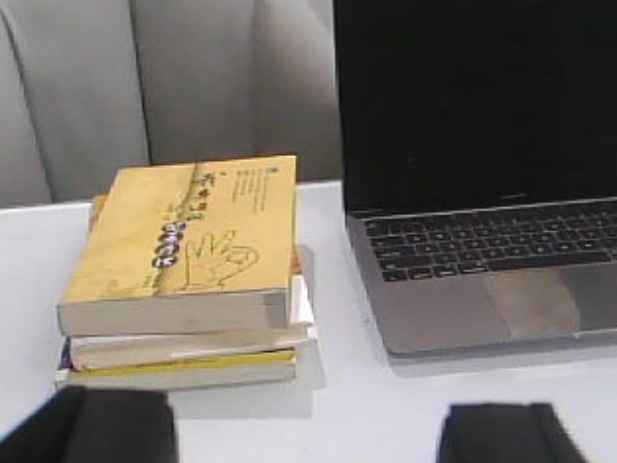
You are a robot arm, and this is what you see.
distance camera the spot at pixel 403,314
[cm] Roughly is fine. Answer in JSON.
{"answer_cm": 67}
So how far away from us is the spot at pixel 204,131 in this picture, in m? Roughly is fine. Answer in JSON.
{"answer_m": 1.14}
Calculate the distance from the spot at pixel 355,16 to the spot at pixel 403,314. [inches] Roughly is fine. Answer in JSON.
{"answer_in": 10}
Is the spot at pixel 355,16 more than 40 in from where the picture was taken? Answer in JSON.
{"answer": false}
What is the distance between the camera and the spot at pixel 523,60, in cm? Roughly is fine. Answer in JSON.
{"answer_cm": 79}
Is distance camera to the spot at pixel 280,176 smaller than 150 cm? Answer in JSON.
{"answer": true}
